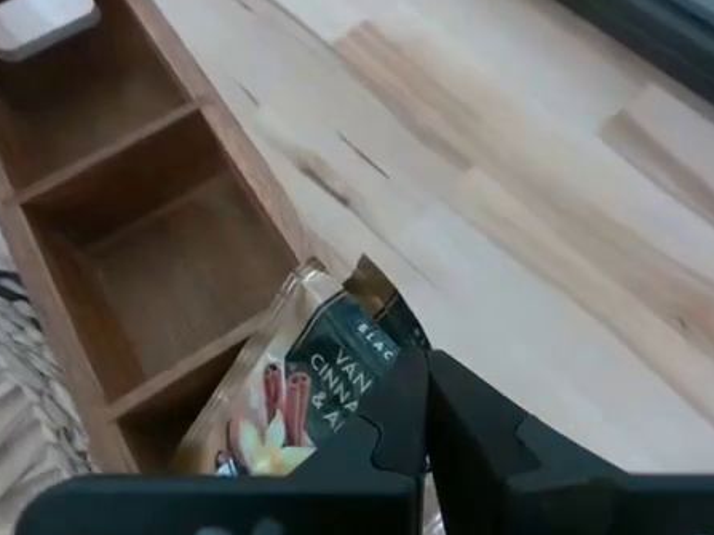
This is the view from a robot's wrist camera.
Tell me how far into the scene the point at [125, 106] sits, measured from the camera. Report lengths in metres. 0.216
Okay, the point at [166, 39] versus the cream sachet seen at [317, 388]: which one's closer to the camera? cream sachet seen at [317, 388]
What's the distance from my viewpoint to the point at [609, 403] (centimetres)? 17.4
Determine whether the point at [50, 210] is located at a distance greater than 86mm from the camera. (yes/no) yes
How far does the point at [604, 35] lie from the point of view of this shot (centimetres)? 23.4
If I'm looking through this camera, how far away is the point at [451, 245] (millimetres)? 200
